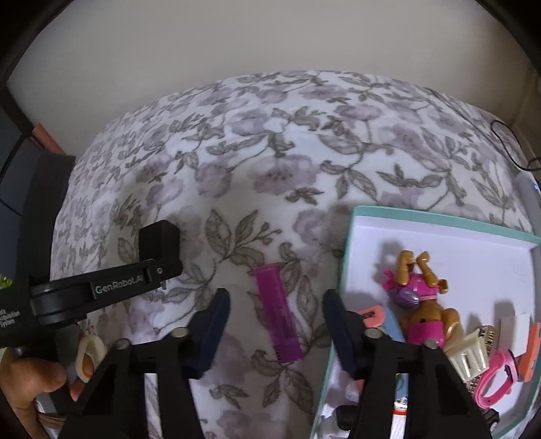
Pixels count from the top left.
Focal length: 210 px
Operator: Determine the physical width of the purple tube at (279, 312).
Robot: 2.2 cm
